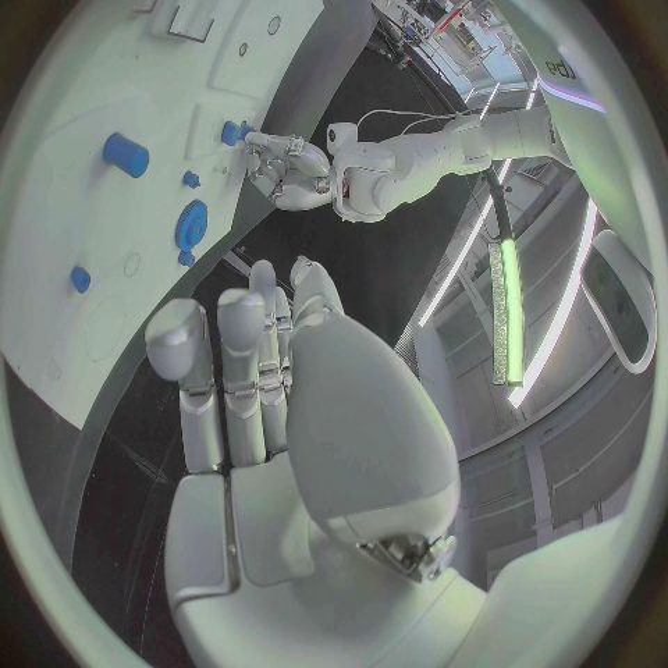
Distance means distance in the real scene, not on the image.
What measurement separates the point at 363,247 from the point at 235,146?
1013 millimetres

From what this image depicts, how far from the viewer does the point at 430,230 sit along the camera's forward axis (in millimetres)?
1138

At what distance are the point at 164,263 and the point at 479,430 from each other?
3.48 metres

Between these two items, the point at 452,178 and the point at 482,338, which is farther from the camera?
the point at 482,338

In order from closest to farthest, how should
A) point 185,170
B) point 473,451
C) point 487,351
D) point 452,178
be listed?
point 185,170 < point 452,178 < point 473,451 < point 487,351

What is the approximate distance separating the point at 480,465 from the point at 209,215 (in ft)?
7.30

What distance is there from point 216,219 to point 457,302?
3.47 meters

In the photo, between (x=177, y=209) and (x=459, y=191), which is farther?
(x=459, y=191)

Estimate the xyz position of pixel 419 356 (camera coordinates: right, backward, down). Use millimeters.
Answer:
(1182, -2226, 235)

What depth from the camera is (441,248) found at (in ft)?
3.91

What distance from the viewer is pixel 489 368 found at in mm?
2262

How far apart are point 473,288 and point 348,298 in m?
2.11

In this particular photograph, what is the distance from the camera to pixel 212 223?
0.928ft

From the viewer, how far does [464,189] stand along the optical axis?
1035 mm

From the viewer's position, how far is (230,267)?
0.85 m

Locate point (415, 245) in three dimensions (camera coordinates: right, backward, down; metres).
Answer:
(0.614, -1.169, -0.494)

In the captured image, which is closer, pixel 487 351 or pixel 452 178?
pixel 452 178

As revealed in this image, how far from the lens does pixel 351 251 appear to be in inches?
43.99

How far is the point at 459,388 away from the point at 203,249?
3522 mm

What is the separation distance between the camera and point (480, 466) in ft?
4.05

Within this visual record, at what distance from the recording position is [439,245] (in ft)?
3.90

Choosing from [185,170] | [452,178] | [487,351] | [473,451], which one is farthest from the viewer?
[487,351]

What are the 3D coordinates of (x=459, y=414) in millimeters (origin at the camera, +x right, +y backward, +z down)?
(2062, -2387, 997)
